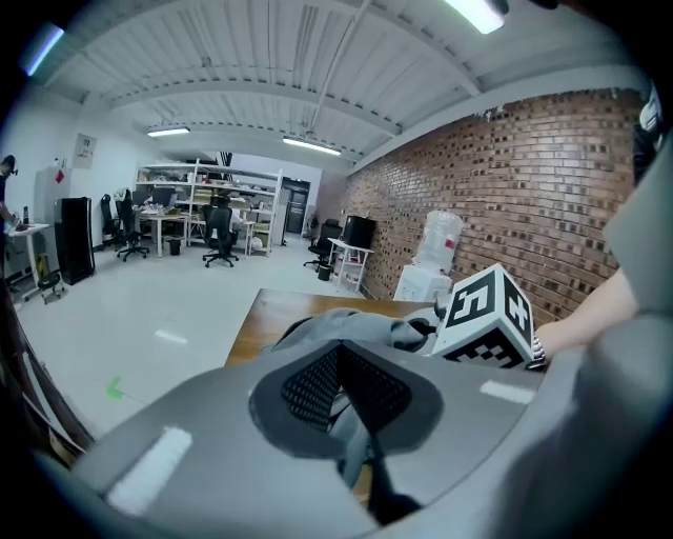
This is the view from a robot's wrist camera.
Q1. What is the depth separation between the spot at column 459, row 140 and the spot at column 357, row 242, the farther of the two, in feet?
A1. 5.6

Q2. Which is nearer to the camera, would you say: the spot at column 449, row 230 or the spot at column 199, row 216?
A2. spot at column 449, row 230

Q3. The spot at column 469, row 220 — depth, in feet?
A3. 4.6

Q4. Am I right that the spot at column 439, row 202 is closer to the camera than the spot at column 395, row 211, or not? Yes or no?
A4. yes

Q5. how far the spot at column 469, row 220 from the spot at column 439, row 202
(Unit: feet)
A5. 1.7

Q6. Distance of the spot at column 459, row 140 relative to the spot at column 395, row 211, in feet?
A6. 4.7

